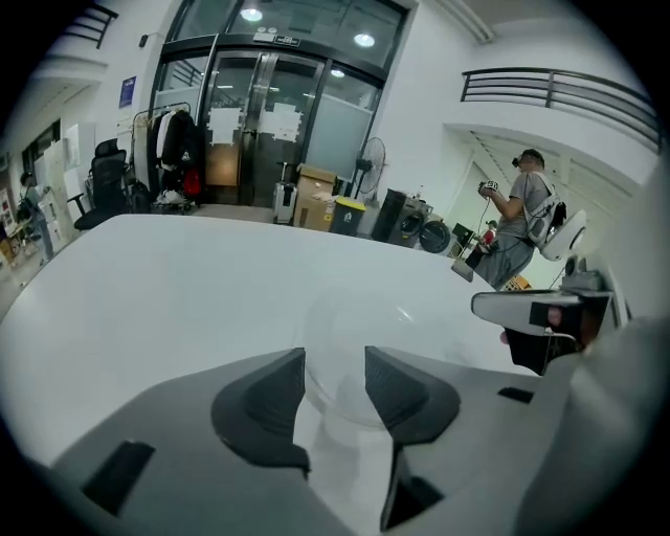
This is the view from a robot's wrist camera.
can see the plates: true
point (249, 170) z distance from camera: 2.00 metres
